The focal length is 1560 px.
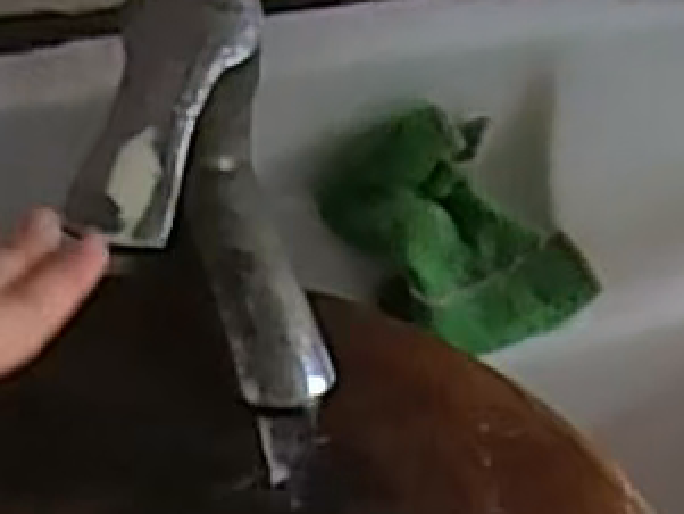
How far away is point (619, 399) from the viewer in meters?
0.66

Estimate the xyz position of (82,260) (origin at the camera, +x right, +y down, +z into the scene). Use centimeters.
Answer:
(-7.4, 0.1, 44.0)

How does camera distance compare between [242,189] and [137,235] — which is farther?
[242,189]

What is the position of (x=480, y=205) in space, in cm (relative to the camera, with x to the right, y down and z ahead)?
(5.7, -2.1, 65.2)

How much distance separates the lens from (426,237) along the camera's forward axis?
640 millimetres

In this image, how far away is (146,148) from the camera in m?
0.47

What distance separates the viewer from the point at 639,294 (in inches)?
26.82

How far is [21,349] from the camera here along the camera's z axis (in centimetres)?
40.0

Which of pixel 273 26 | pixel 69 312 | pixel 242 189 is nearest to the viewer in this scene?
pixel 69 312

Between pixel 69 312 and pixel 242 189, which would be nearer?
pixel 69 312

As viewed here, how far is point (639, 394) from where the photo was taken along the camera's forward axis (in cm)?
66.3

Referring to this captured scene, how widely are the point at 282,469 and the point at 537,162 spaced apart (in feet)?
0.65

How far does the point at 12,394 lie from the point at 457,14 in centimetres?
23.4

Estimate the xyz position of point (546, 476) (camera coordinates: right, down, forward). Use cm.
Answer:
(7.1, 7.7, 54.9)

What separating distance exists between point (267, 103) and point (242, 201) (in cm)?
12.0

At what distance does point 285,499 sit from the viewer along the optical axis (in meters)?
0.54

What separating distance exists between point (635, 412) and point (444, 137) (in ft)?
0.47

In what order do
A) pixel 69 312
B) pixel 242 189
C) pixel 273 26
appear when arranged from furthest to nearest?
pixel 273 26
pixel 242 189
pixel 69 312

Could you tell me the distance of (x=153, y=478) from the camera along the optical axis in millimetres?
551

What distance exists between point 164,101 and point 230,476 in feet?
0.48

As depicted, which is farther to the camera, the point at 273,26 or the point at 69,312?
the point at 273,26

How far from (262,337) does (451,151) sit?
0.16 meters

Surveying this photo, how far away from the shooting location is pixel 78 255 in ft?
1.45
